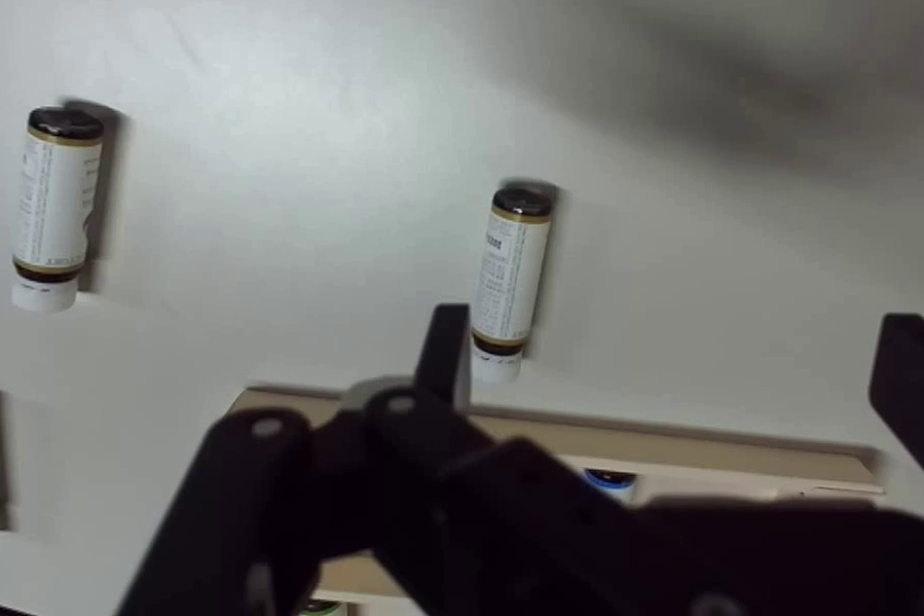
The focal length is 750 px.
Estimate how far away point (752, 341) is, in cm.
32.9
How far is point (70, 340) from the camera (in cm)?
32.1
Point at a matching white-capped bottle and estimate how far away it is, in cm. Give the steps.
Pixel: (58, 206)
Edge pixels: (42, 310), (68, 107)
Apparent size = sqrt((68 - 42)**2 + (310 - 107)**2) = 205 px
True size ~ 8.0 cm
Distance = focal length * true size / apparent size = 750 * 8.0 / 205 = 29.3 cm
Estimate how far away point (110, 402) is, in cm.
33.3
